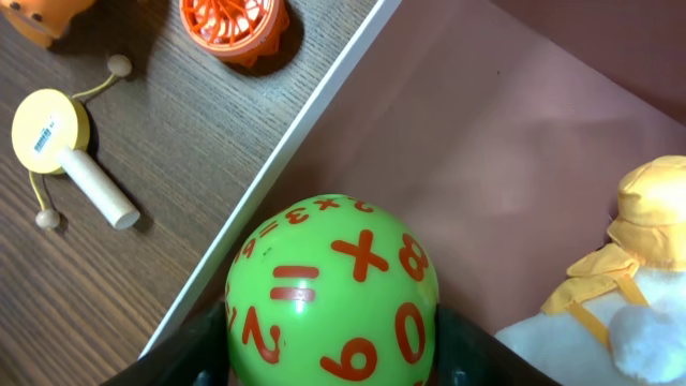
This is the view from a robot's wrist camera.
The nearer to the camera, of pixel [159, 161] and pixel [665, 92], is pixel [665, 92].
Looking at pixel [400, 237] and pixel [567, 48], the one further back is pixel [567, 48].
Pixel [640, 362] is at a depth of 102 mm.
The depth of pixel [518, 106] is 170 mm.
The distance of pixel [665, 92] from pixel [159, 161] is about 249 mm.
